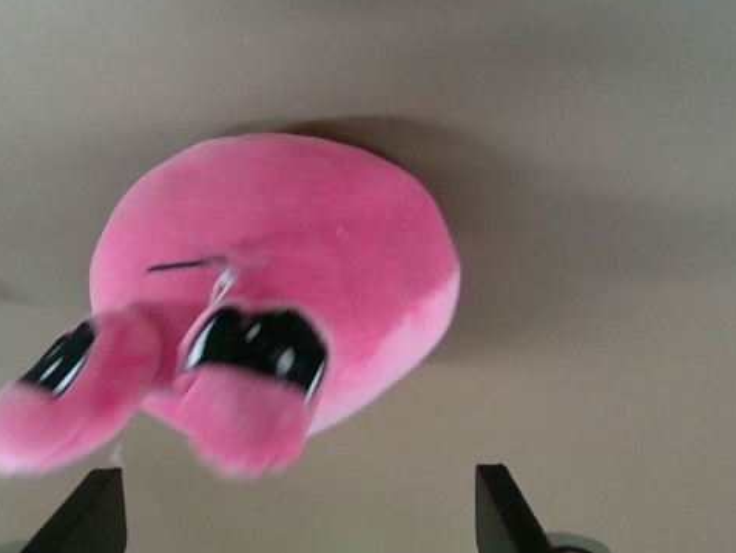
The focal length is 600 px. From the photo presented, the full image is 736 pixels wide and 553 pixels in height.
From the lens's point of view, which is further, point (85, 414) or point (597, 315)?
point (597, 315)

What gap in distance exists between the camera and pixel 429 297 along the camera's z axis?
26.7cm

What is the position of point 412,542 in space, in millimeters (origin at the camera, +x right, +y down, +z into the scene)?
(36, 216, 493)

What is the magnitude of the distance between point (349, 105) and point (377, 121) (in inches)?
0.66

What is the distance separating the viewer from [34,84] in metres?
0.35

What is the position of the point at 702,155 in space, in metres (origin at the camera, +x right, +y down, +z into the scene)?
(0.156, -0.057, 0.282)

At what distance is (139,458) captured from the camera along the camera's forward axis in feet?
1.75

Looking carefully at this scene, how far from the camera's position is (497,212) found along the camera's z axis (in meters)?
0.32

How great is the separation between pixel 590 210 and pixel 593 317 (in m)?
0.07

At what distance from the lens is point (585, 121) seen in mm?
287

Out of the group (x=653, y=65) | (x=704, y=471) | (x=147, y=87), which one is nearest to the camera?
(x=653, y=65)

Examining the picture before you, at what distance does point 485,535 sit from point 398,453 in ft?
1.01

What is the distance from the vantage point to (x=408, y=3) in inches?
10.93

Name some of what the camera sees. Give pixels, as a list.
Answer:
- toy [290, 257]

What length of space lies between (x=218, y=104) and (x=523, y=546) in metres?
0.28

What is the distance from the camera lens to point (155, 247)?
243mm

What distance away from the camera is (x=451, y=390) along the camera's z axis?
1.301ft

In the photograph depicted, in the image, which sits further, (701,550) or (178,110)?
(701,550)
